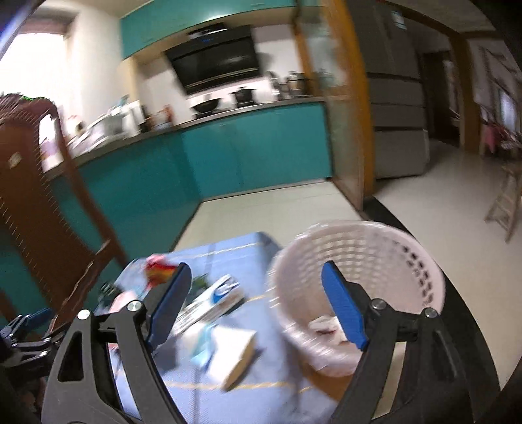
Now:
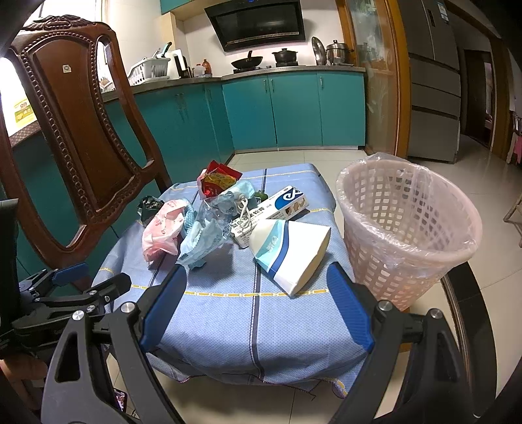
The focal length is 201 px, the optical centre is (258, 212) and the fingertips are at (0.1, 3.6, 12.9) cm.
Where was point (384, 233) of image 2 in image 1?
[310, 337]
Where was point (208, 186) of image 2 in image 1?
[151, 278]
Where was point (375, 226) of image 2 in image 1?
[301, 329]
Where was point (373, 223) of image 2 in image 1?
[300, 325]
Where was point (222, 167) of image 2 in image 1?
[160, 262]
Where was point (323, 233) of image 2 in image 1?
[246, 340]
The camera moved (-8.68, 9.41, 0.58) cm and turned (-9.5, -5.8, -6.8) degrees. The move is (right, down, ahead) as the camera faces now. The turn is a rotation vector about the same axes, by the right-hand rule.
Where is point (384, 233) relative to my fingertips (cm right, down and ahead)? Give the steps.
Same point in image 1: (310, 337)
Lens distortion: too large to triangulate
Depth ≈ 19.9 cm
Right of the camera ≈ 14.7 cm
Down from the camera ≈ 2.5 cm
From the fingertips = (right, down, depth) - fingertips = (14.7, 2.5, 19.9) - (0.1, 3.6, 12.9) = (14.6, -1.1, 7.0) cm
Would the fingertips close on that exact spot? no
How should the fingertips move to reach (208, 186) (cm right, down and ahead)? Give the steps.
Same point in image 1: (151, 278)
Lens distortion: too large to triangulate
Depth ≈ 35.4 cm
Right of the camera ≈ -8.9 cm
Down from the camera ≈ -4.7 cm
From the fingertips = (right, down, depth) - fingertips = (-8.9, -4.7, 35.4) - (0.1, 3.6, 12.9) = (-9.0, -8.3, 22.5) cm
Would the fingertips close on that exact spot? no
